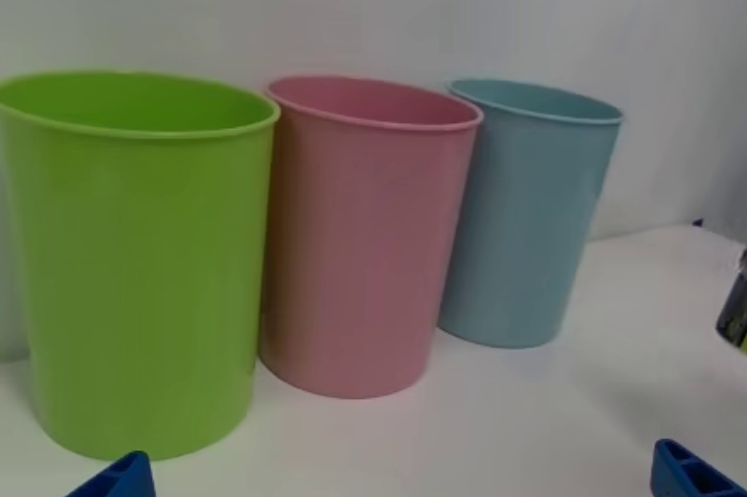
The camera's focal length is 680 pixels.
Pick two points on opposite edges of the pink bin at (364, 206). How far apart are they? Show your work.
Actual span ≈ 27.1 cm
Edge pixels: (366, 397), (375, 80)
Span in the image = sqrt((375 - 366)^2 + (397 - 80)^2) = 317 px
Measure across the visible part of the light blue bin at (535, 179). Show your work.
Actual span ≈ 26.3 cm
Edge pixels: (520, 346), (537, 86)
Span in the image = sqrt((537 - 520)^2 + (346 - 86)^2) = 261 px
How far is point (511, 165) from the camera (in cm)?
56.8
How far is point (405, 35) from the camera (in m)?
0.619
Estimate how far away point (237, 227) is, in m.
0.411
